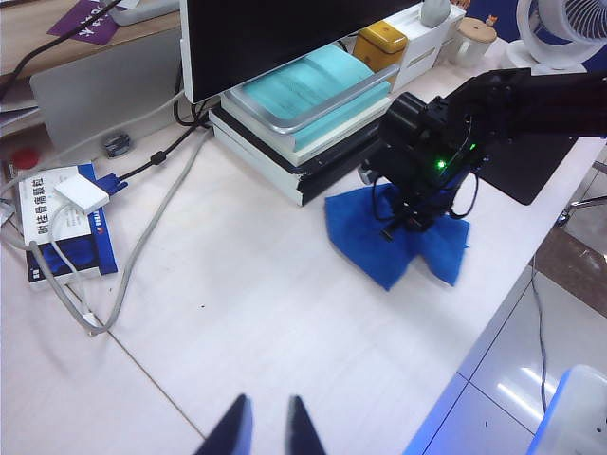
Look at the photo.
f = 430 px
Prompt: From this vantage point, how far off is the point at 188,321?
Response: 53.8 cm

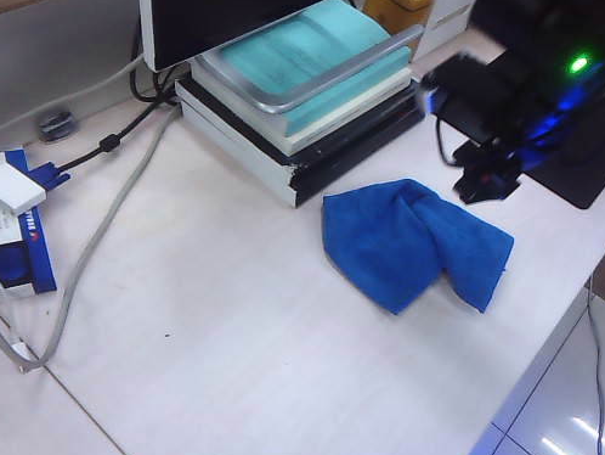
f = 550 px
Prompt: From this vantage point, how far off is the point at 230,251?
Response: 62.8 cm

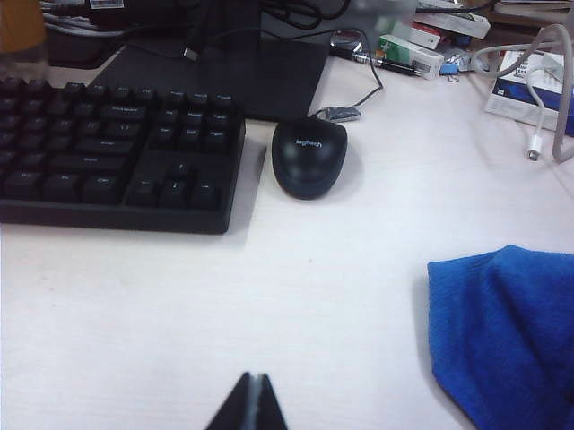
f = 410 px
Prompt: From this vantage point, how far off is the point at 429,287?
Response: 24.2 cm

